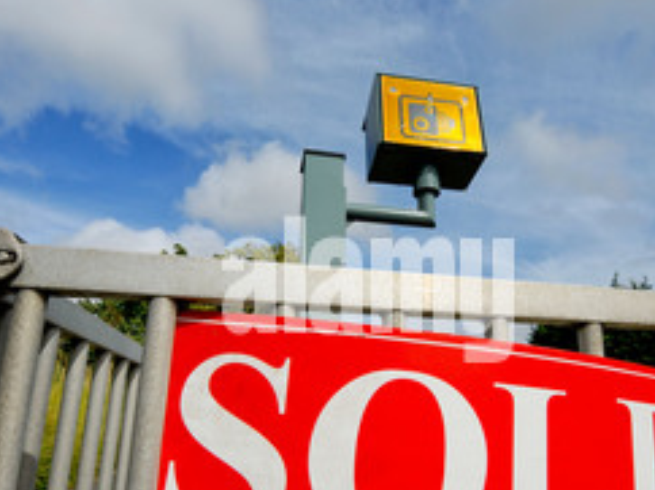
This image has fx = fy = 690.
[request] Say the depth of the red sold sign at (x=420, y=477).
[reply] Approximately 0.796 m
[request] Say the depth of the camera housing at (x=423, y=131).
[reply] Approximately 2.720 m
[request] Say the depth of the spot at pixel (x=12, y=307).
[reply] Approximately 0.816 m
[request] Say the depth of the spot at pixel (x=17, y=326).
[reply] Approximately 0.787 m
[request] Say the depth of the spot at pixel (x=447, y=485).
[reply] Approximately 0.799 m
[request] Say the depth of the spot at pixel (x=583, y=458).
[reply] Approximately 0.860 m
